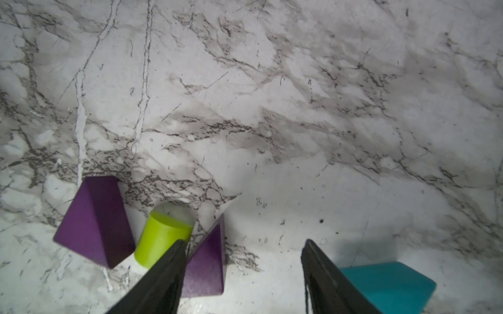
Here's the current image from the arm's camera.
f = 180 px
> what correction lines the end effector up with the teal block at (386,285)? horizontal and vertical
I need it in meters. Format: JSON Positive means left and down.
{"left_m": -0.095, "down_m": 0.041}
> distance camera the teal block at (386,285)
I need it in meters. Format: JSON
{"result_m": 0.120}
